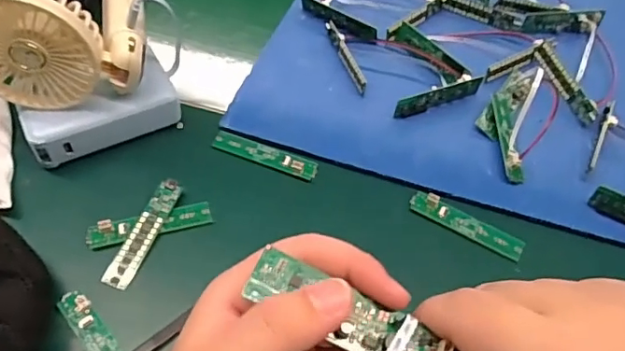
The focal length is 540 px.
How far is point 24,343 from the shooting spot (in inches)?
12.02

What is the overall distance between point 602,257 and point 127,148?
37.5 cm

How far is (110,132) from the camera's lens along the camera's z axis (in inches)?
15.87

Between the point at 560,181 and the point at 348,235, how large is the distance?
0.17m

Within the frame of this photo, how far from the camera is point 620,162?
429 millimetres

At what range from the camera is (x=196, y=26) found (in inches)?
19.73

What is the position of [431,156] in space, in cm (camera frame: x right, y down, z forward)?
(9.3, -1.5, 42.4)

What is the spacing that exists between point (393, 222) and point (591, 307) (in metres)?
0.22

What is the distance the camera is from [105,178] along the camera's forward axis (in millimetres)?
410

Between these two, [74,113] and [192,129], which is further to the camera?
[192,129]

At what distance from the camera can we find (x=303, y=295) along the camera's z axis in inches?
7.04

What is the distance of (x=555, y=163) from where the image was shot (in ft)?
1.40

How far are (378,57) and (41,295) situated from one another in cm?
33.1

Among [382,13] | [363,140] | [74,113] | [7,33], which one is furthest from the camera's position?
[382,13]

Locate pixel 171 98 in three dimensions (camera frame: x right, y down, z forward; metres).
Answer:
(-0.108, -0.059, 0.411)

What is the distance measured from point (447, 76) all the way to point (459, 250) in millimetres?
164

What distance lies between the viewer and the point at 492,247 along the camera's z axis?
1.262ft

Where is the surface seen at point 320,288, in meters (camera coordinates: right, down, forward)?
(0.003, 0.038, 0.181)

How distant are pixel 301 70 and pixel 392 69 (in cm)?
8.1

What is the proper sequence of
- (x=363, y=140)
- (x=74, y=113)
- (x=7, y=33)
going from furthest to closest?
(x=363, y=140)
(x=74, y=113)
(x=7, y=33)

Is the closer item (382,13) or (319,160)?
(319,160)

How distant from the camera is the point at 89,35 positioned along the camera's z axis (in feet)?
1.16

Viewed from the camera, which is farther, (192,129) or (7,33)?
(192,129)
